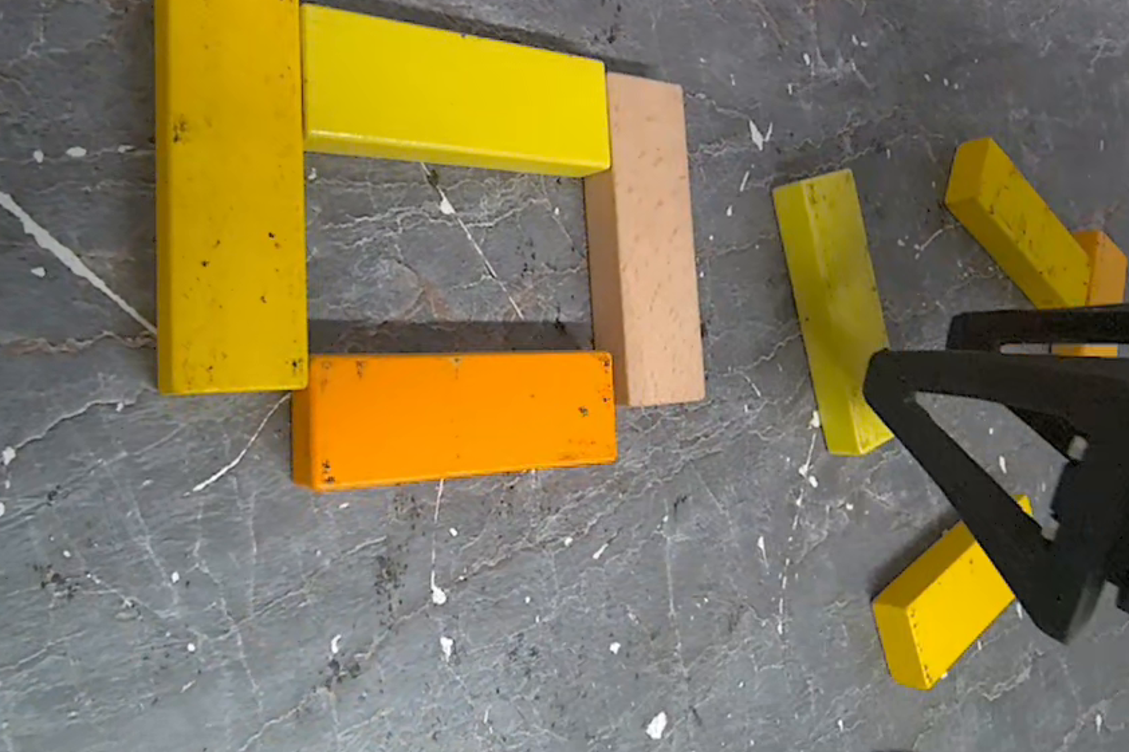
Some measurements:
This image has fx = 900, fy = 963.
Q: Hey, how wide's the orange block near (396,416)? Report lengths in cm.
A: About 2.7 cm
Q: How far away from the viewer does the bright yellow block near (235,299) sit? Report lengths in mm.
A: About 189 mm
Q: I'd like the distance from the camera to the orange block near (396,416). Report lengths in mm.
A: About 208 mm
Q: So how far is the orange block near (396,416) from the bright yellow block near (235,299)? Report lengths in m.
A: About 0.045 m
